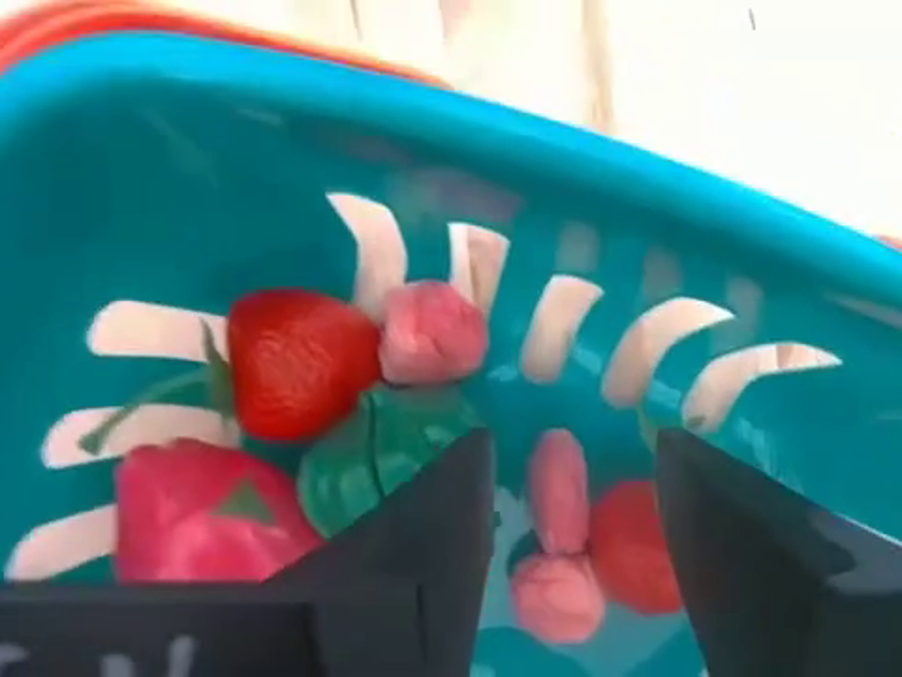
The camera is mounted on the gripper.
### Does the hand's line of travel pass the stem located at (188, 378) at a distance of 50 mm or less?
No

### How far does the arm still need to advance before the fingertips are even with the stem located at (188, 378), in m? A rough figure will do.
0.05 m

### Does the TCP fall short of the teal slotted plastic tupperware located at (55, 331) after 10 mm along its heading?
Yes

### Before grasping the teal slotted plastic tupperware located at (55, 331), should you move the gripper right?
No

